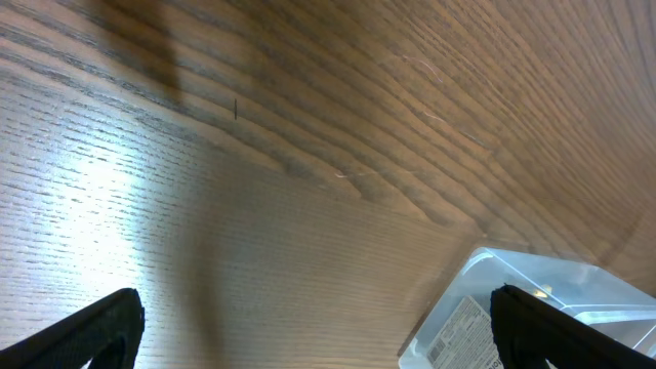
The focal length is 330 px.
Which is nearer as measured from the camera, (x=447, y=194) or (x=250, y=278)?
(x=250, y=278)

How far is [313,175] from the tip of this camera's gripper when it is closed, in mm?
117

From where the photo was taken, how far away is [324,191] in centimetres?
21.4

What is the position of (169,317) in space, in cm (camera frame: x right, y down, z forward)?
(-10.1, 8.3, 20.9)

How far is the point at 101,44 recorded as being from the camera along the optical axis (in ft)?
0.44

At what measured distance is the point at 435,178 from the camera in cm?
25.3

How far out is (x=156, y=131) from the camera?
157mm

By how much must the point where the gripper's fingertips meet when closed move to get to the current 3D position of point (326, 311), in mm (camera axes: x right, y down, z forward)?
(-2, 69, 175)

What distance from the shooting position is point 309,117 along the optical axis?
0.19m

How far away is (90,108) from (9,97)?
26 mm

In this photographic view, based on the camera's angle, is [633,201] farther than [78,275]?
Yes

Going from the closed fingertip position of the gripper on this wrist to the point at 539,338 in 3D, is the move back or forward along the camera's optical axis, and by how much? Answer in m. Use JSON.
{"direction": "back", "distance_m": 0.027}

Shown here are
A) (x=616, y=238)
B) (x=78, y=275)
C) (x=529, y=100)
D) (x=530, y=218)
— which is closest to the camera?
(x=78, y=275)

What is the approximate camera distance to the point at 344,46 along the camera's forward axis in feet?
0.58

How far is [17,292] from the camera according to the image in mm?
164

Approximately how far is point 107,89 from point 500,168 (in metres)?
0.28

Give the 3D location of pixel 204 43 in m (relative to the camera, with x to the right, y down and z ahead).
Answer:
(-0.056, -0.064, 0.149)

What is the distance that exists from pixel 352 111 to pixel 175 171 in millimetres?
102

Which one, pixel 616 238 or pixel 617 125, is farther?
pixel 616 238

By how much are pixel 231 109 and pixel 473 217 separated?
230 millimetres

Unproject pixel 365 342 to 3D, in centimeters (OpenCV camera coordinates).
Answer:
(3.4, 15.1, 31.7)

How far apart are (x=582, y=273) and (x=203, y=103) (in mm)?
543

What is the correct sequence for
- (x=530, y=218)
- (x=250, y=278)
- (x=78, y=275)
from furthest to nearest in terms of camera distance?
(x=530, y=218) → (x=250, y=278) → (x=78, y=275)

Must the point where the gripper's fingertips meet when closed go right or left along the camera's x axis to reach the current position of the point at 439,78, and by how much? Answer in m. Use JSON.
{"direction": "right", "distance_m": 0.071}

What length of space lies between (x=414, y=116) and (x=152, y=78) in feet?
0.50

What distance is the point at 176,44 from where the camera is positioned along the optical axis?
14.5cm

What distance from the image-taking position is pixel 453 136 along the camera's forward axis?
0.790ft
